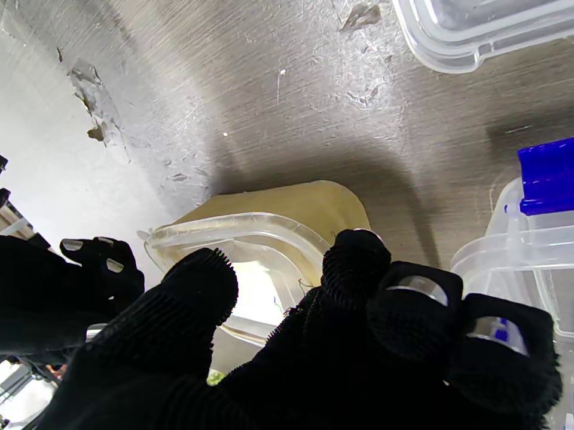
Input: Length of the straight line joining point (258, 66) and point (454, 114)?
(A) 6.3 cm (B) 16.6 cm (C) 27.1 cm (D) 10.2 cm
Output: D
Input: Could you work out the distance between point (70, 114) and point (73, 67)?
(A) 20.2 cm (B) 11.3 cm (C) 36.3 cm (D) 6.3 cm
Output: D
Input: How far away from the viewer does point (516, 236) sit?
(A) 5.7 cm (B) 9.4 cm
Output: B
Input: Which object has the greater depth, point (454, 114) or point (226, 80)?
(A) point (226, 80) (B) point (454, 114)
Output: A
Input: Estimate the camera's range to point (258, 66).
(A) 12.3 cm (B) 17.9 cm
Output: B
